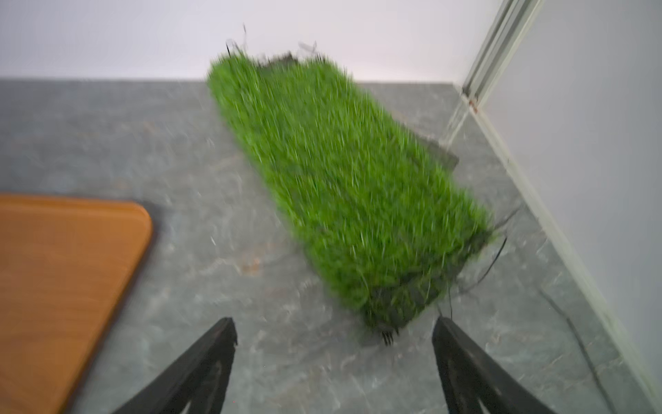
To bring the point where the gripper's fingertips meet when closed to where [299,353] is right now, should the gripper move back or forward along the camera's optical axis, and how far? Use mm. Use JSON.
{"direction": "forward", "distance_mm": 87}

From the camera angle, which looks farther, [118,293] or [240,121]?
[240,121]

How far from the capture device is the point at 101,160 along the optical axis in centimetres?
28.2

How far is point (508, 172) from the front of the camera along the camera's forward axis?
297 mm

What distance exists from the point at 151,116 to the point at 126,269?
0.727 feet

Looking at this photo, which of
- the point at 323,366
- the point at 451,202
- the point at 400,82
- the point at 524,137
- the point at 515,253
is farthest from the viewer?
the point at 400,82

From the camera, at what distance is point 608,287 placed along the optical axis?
0.22 metres

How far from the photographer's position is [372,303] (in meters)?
0.17

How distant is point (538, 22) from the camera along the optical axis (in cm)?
31.8

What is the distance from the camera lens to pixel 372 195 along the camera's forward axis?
0.705ft

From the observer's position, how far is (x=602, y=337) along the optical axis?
196mm

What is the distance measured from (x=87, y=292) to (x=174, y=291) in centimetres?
7.0

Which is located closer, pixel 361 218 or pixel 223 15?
pixel 361 218

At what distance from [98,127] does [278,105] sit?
0.26 metres

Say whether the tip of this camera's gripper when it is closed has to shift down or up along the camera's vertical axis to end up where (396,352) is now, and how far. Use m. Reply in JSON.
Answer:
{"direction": "down", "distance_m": 0.062}

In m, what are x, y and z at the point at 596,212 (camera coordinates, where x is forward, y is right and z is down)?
(0.248, 0.283, 0.012)

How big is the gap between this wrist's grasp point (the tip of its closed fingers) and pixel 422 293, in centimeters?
11.2

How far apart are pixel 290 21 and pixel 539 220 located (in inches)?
15.71

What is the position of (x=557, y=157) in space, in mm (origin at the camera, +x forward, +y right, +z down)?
(288, 278, -50)

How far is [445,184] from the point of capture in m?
0.22

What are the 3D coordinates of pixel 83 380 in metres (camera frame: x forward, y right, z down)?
(0.167, -0.179, 0.120)

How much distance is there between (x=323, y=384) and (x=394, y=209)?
0.458ft

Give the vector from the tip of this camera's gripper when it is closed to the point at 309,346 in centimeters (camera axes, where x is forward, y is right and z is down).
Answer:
(8.9, -1.9, 5.7)

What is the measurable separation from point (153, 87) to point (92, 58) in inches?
3.76

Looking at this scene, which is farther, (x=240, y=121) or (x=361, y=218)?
(x=240, y=121)

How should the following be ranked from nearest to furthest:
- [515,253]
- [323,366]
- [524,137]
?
1. [323,366]
2. [515,253]
3. [524,137]

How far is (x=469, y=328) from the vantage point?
0.642 ft
